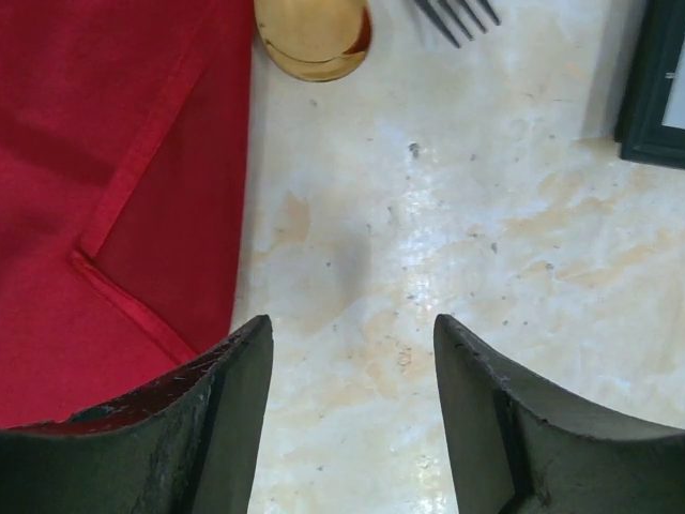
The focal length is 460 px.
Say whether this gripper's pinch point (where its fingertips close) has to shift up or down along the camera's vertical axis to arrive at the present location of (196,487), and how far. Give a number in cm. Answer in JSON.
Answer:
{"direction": "down", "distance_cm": 1.8}

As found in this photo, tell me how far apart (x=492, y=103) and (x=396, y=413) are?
14.5cm

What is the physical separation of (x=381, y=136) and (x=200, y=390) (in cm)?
13.1

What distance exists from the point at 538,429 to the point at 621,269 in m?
0.184

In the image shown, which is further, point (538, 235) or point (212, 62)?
point (538, 235)

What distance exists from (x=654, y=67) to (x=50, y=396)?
278 mm

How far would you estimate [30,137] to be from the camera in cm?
17.4

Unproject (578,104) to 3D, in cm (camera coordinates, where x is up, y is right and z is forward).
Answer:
(6.5, 10.1, 19.1)

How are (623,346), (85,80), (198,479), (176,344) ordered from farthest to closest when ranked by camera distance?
(623,346) > (176,344) > (85,80) > (198,479)

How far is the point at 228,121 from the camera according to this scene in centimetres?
18.0

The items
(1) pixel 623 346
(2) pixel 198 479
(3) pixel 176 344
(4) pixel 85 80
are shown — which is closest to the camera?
(2) pixel 198 479

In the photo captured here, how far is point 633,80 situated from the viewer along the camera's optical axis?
0.597 ft

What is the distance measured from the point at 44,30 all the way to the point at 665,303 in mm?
288

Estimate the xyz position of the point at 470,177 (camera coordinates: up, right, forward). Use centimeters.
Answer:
(3.4, 5.5, 19.4)

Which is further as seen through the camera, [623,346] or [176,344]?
[623,346]

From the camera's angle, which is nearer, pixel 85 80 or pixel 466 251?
pixel 85 80

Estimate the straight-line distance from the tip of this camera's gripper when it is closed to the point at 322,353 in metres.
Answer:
0.063

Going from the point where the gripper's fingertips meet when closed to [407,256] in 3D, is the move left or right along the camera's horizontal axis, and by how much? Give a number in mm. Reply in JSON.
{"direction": "right", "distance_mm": 25}

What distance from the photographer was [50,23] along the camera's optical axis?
0.166 meters

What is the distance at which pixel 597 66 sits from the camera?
0.188m

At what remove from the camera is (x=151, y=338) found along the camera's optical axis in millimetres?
196

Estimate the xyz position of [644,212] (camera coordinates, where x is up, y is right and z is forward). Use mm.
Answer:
(21, 140, 206)

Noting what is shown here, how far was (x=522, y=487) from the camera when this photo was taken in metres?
0.068

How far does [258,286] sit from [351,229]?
0.150ft

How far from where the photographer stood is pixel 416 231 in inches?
7.78

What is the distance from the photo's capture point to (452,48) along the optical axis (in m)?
0.182

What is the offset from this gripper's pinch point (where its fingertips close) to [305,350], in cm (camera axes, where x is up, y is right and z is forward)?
(-2.0, -2.0, 5.7)
